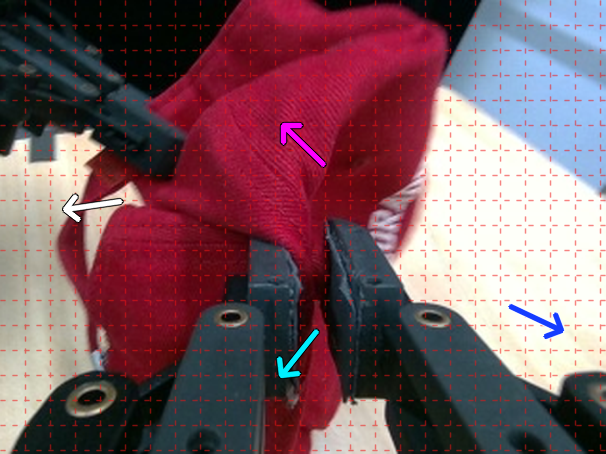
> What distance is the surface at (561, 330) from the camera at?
0.326 metres from the camera.
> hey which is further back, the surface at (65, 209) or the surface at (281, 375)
That would be the surface at (65, 209).
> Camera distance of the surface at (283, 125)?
I'd say 0.093 metres.
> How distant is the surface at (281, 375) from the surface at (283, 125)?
It's about 0.053 metres.
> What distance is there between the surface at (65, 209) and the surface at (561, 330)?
About 0.395 metres apart.
